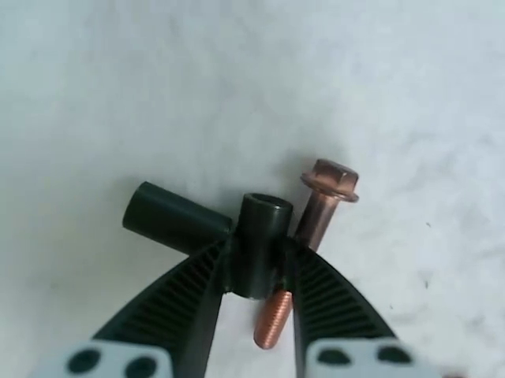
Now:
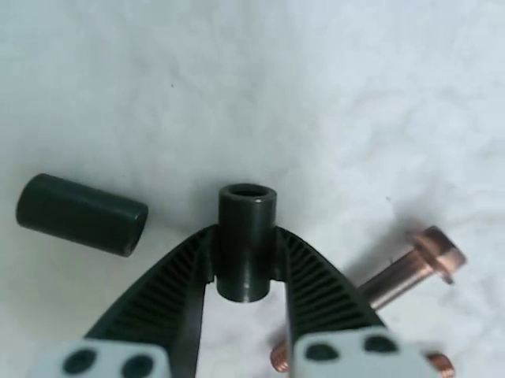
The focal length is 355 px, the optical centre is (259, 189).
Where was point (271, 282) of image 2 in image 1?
hidden
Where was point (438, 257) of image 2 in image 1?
moved
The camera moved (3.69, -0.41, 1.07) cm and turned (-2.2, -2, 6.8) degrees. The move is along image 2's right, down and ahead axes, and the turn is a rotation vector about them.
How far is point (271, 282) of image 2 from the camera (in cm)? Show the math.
Same point in image 1: hidden, so can't triangulate
Depth ~ 13.7 cm
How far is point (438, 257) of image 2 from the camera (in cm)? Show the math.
Same point in image 1: it moved, so can't triangulate
Depth ~ 11.6 cm
